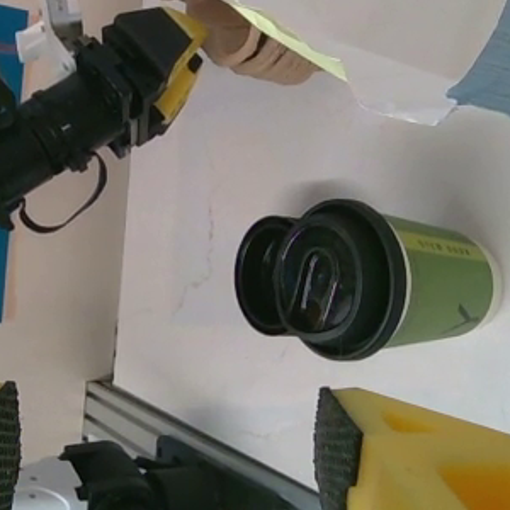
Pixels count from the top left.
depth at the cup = 14 inches
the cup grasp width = 3 inches
